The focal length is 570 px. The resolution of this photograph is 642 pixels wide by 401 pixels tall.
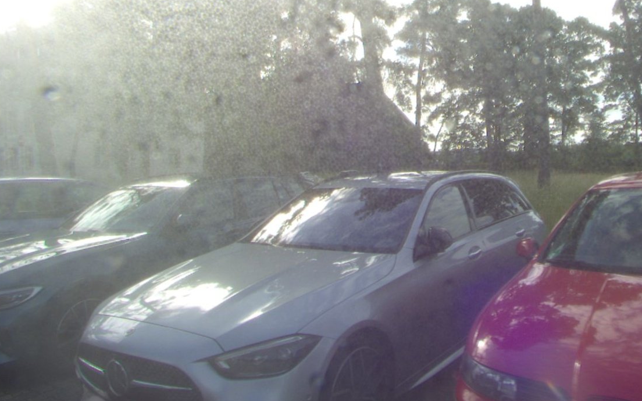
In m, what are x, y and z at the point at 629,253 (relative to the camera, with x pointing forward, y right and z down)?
(3.94, 2.26, 0.38)

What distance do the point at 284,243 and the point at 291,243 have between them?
125mm

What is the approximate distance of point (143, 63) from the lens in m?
26.4

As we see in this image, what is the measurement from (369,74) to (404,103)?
2.88 meters

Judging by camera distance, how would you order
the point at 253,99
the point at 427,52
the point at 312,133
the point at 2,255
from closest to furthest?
the point at 2,255 → the point at 312,133 → the point at 427,52 → the point at 253,99

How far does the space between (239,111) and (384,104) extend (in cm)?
1283

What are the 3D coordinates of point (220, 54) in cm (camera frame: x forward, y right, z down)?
(1034, -175, -249)

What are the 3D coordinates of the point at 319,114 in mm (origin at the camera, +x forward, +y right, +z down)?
(10947, 0, -1575)

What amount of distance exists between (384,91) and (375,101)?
1.12 meters

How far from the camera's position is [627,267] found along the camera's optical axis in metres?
3.74

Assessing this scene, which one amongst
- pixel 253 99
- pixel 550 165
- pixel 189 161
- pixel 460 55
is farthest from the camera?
pixel 189 161

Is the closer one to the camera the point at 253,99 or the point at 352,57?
the point at 352,57

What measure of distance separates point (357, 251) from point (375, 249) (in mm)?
122

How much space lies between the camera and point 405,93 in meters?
14.1

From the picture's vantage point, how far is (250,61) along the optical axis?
28.3 meters

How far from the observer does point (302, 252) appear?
394cm

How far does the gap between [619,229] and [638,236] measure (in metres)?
0.77

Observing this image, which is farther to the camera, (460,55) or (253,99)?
(253,99)

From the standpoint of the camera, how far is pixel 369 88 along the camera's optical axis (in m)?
11.2

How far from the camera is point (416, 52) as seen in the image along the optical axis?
1204 centimetres

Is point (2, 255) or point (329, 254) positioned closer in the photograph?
point (329, 254)

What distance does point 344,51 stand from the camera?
35.0ft

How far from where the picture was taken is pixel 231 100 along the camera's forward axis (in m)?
25.6
